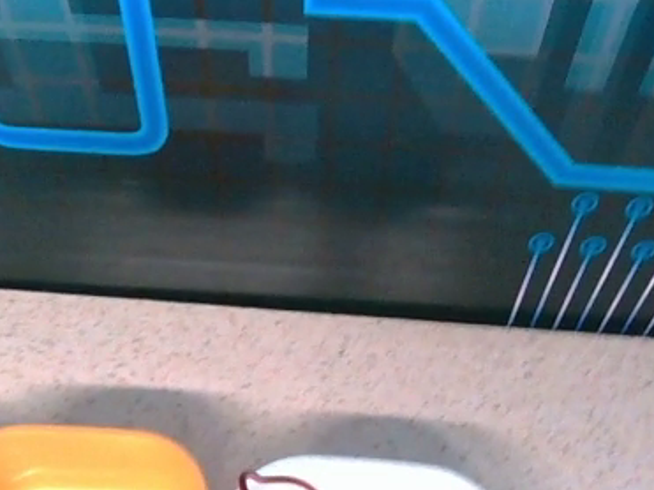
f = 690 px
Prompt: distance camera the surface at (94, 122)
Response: 44.5cm

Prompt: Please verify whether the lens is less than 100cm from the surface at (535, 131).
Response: yes

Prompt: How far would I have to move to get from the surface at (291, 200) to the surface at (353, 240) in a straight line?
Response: 5.7cm

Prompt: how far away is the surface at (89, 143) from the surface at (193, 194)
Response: 7.6cm

